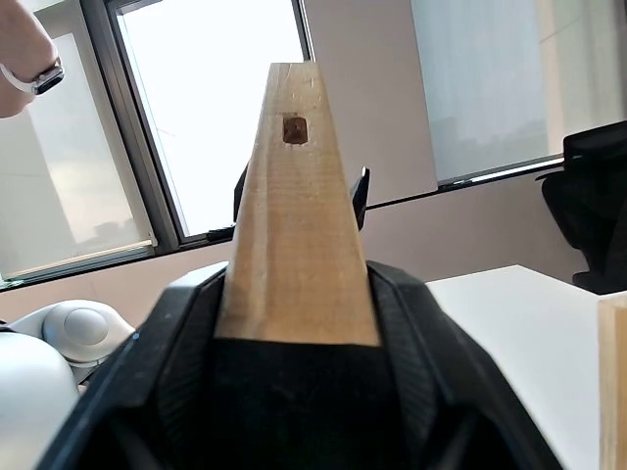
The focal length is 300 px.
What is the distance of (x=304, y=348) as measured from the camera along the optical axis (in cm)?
7.2

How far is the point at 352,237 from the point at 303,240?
0.63 inches

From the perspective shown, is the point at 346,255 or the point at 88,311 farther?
the point at 88,311

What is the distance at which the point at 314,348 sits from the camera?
0.072m

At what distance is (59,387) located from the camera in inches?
9.01

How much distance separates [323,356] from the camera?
71 millimetres

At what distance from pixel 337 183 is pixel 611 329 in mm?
255

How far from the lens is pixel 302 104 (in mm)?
125

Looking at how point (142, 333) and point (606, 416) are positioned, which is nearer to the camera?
point (142, 333)

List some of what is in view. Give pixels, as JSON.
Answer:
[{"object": "windows", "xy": [225, 108]}]

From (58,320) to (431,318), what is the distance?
0.341 metres

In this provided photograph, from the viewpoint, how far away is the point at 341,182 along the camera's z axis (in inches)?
4.20

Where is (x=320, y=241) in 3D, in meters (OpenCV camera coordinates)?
(0.004, -0.003, 0.091)

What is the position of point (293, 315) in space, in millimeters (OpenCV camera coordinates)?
(-3, 16, 76)

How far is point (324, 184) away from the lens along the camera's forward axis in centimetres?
10.4

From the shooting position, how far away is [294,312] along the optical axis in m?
0.077

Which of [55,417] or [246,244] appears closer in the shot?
[246,244]

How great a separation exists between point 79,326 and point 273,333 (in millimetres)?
302
